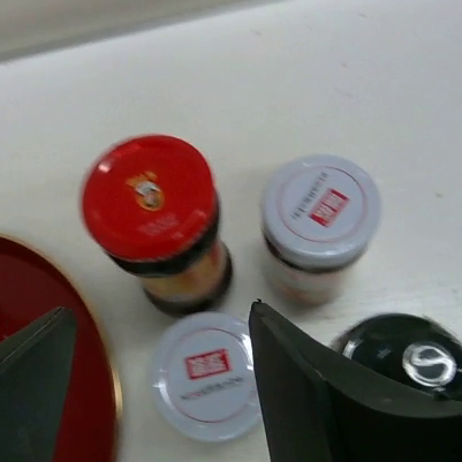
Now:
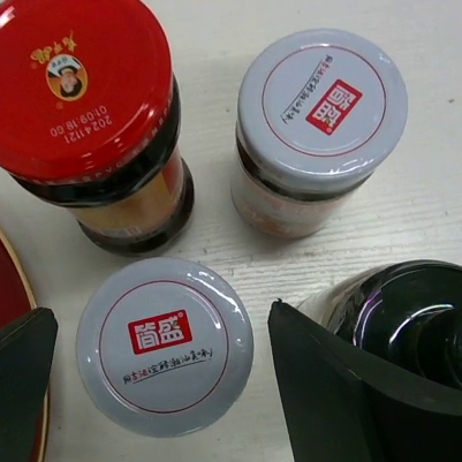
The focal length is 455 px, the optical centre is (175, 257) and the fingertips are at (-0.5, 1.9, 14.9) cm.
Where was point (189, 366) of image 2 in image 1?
[228, 389]
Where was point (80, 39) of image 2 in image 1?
[158, 173]
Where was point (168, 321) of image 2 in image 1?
[214, 357]
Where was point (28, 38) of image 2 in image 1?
[125, 172]
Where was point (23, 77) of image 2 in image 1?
[122, 195]
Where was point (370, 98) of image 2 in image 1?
[354, 200]
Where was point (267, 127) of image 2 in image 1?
[282, 222]
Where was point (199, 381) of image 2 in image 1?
[236, 400]
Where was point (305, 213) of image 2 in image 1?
[317, 283]
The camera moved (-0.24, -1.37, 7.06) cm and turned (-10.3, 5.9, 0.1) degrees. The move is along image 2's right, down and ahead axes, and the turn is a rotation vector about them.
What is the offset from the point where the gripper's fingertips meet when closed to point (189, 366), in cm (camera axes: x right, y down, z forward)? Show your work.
Match in image 1: (228, 389)
Lens distortion: small
With the camera's turn undone = (228, 389) rotated by (10.3, -5.9, -0.1) degrees = (180, 303)
Parallax in y = 303 − 366 = -63 px
Pixels from centre = 303 − 257 = 46 px
Depth = (focal length × move down − pixels from centre × move ahead) ÷ parallax = (455 × (-1.37) − 46 × 7.06) ÷ (-63) = (-623.35 − 324.76) ÷ (-63) = -948.11 ÷ (-63) = 15.0 cm
Right of the camera = (x − centre x) × depth ÷ focal length = (189 − 175) × 15.0 ÷ 455 = 0.5 cm
Down from the camera = (y − centre y) × depth ÷ focal length = (366 − 257) × 15.0 ÷ 455 = 3.6 cm
From the fingertips = (right, down, depth) − fingertips = (0.5, 3.6, 15.0) − (-0.5, 1.9, 14.9) = (1.0, 1.7, 0.1) cm
If I closed now, would that point be between the fingertips? maybe
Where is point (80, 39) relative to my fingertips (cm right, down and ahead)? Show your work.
Match in image 1: (158, 173)
Lens distortion: too large to triangulate
Estimated depth ≈ 13.2 cm
Right of the camera = (x − centre x) × depth ÷ focal length = (80 − 175) × 13.2 ÷ 455 = -2.8 cm
Down from the camera = (y − centre y) × depth ÷ focal length = (39 − 257) × 13.2 ÷ 455 = -6.3 cm
From the fingertips = (right, down, depth) − fingertips = (-2.8, -6.3, 13.2) − (-0.5, 1.9, 14.9) = (-2.3, -8.2, -1.7) cm
If I closed now, would that point be between the fingertips? no
